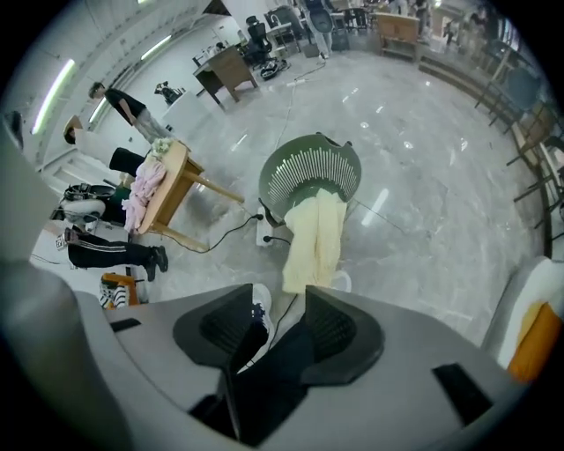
Which is the more faraway one, pixel (175, 247) or pixel (247, 108)? Answer: pixel (247, 108)
Of pixel (273, 275) and pixel (218, 118), is the latter farther from the camera? Answer yes or no. Answer: yes
From the camera's point of view, how much farther is pixel (205, 130) than pixel (175, 265)? Measure in centimetres. Answer: 63.8
Checking: how far is pixel (400, 189) from my camera right now? Measure in centimetres. Answer: 53.9
Depth of the basket seen at (310, 170) from the viewer? Measure in centimetres. Answer: 61.2
